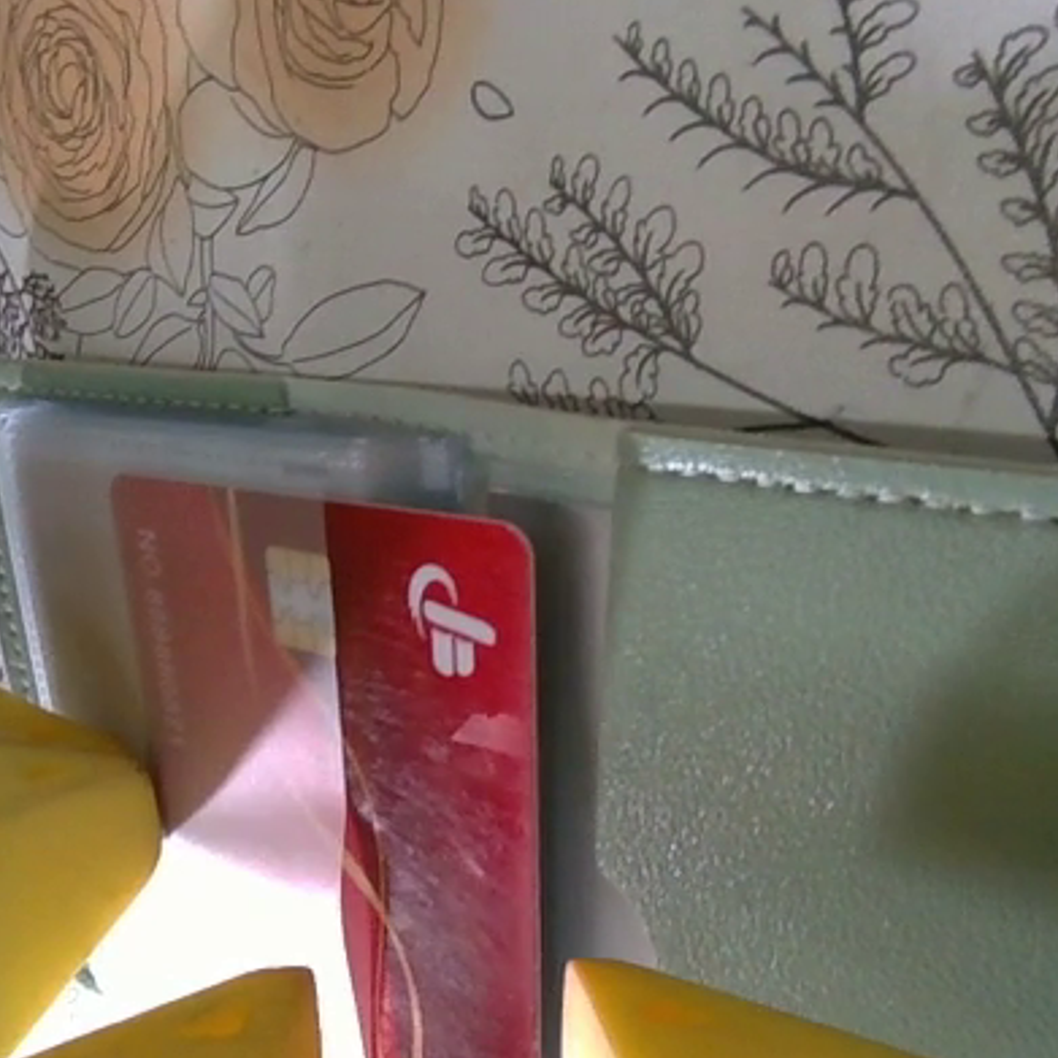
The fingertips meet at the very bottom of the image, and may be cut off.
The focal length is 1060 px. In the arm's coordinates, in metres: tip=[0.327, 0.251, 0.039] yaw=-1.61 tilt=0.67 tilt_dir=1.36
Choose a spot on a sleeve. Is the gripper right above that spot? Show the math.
Sleeve: pixel (234, 464)
Going straight down, the gripper lands at: (527, 937)
Offset right in the picture ≈ -0.034 m
Offset up in the picture ≈ 0.043 m
Picture right, in the arm's axes = (cos(yaw), sin(yaw)) = (cos(-1.61), sin(-1.61)) = (-0.039, -0.999)
Picture up, in the arm's axes = (-sin(yaw), cos(yaw)) = (0.999, -0.039)
Move = offset right × picture right + offset up × picture up = -0.034 × (-0.039, -0.999) + 0.043 × (0.999, -0.039) = (0.044, 0.032) m
Target = tip + move = (0.327, 0.251) + (0.044, 0.032) = (0.371, 0.283) m
Length of the move = √(0.044² + 0.032²) = 0.054 m
Lined up (within 0.02 m)? 0.054 ≥ 0.02, so no
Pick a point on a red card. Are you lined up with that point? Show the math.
Red card: pixel (437, 775)
Going straight down, the gripper lands at: (527, 937)
Offset right in the picture ≈ -0.010 m
Offset up in the picture ≈ 0.015 m
Picture right, in the arm's axes = (cos(yaw), sin(yaw)) = (cos(-1.61), sin(-1.61)) = (-0.039, -0.999)
Picture up, in the arm's axes = (-sin(yaw), cos(yaw)) = (0.999, -0.039)
Move = offset right × picture right + offset up × picture up = -0.010 × (-0.039, -0.999) + 0.015 × (0.999, -0.039) = (0.015, 0.009) m
Target = tip + move = (0.327, 0.251) + (0.015, 0.009) = (0.342, 0.260) m
Length of the move = √(0.015² + 0.009²) = 0.017 m
Lined up (within 0.02 m)? 0.017 < 0.02, so yes
